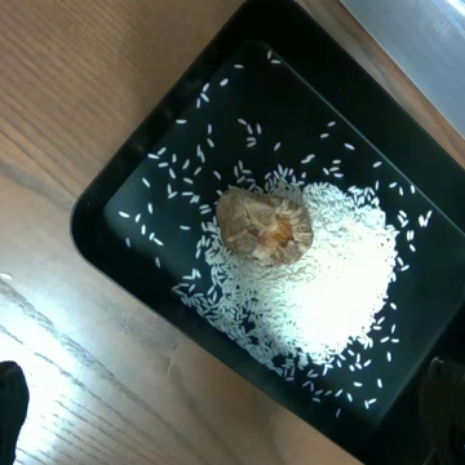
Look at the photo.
Input: Is the shallow black tray seen at 306,91 beyond where the jaws end up after a 9.1 cm advance along their pointing direction? Format: JSON
Output: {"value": true}
Input: The shallow black tray seen at 306,91: lateral and vertical shift needed to align the TCP? [cm] No need to be exact. Format: JSON Positive means right and down.
Output: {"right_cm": 5, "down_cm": -3}
